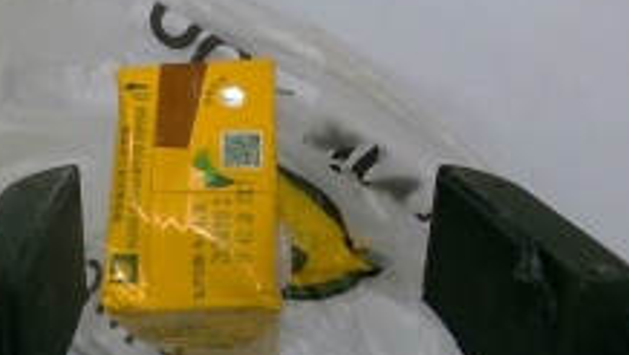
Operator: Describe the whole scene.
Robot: A yellow carton with printed text sits on or in a crinkled, see-through plastic bag with black lettering, and another yellow item with dark edges is partly hidden behind it. Two dark gripper jaws come in from the left and right, and the surface around the bag is pale and plain.
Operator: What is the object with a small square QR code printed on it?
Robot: It is a small yellow drink carton.
Operator: Estimate how far the spot at (373, 272) lies from the yellow carton seen at (194, 215) in the physical scene. Report lengths in centimeters. Just the number.
Robot: 12.0
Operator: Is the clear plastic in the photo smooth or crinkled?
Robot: Crinkled
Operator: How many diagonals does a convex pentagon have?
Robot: A convex pentagon has five diagonals.
